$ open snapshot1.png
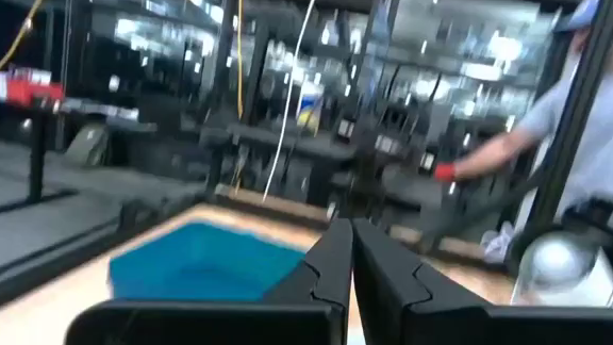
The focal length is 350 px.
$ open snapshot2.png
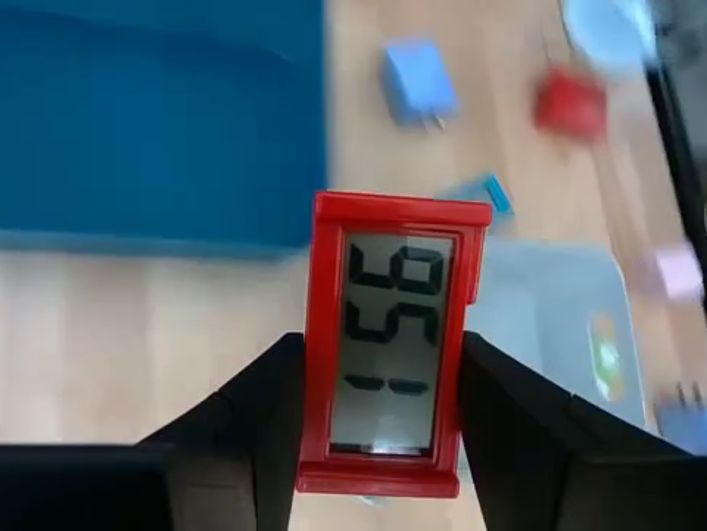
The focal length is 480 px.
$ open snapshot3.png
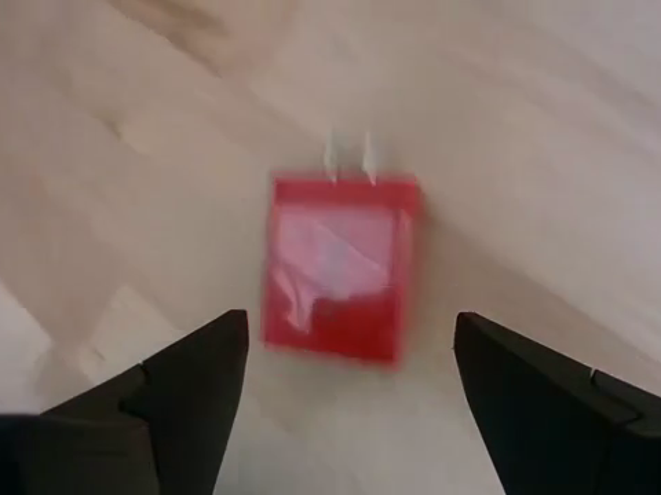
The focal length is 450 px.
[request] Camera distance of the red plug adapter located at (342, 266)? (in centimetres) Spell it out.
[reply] Fourteen centimetres.
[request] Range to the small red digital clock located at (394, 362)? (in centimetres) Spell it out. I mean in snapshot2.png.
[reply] Ten centimetres.
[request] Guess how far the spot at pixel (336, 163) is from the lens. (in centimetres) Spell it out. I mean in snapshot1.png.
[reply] One hundred fifteen centimetres.
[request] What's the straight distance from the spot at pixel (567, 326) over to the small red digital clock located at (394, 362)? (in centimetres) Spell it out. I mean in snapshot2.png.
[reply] Thirty-four centimetres.
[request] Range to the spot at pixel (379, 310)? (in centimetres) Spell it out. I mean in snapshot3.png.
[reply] Fourteen centimetres.
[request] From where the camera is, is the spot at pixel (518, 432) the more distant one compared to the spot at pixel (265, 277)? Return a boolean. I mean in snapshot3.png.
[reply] False
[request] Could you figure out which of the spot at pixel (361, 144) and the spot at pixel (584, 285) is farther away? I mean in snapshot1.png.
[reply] The spot at pixel (361, 144).
